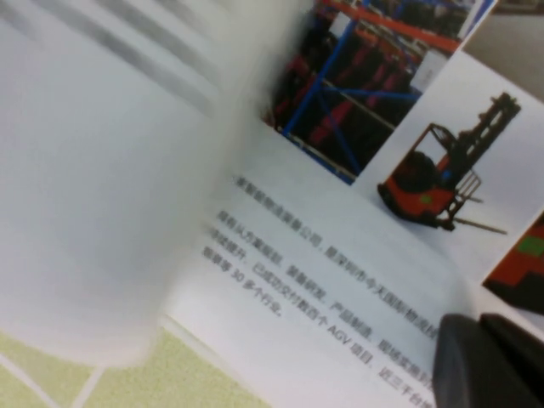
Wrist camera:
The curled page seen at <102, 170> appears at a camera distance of 0.15m.
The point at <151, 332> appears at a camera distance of 0.15m.
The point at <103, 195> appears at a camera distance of 0.15m.
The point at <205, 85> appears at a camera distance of 0.14m.
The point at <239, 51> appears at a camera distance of 0.14m.
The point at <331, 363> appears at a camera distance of 0.14m.
